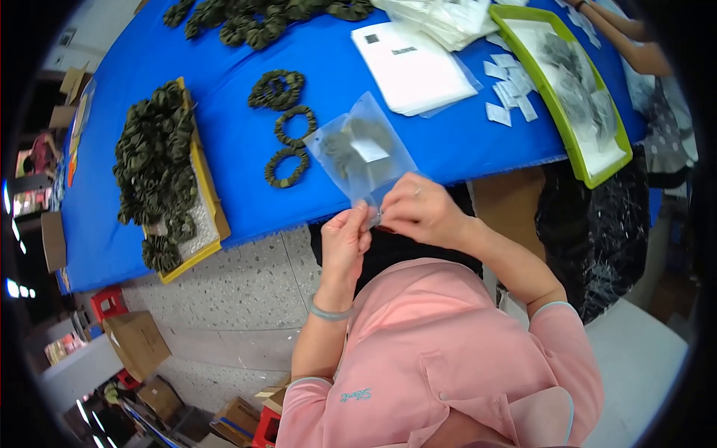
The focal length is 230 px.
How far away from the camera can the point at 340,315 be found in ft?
1.036

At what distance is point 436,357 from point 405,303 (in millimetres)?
122

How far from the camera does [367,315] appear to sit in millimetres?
351

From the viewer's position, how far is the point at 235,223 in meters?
0.370

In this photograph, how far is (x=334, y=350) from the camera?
1.040ft

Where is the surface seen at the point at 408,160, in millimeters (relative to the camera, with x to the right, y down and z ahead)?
(70, -91, 299)

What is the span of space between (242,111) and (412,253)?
0.521 metres

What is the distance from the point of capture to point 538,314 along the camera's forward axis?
0.763 ft

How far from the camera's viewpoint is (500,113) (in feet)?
0.976

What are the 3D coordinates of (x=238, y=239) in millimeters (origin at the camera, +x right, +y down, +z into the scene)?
(-218, 23, 382)

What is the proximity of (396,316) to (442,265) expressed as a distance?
126 millimetres

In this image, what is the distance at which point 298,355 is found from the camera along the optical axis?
12.43 inches

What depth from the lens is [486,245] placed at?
26.3 cm

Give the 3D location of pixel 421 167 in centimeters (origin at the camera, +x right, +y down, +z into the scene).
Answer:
(9.7, -8.9, 32.8)

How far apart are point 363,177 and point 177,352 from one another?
2.658 metres

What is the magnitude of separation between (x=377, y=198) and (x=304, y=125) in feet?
0.542

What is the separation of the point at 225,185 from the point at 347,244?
0.254m

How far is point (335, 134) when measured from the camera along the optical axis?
0.300 meters
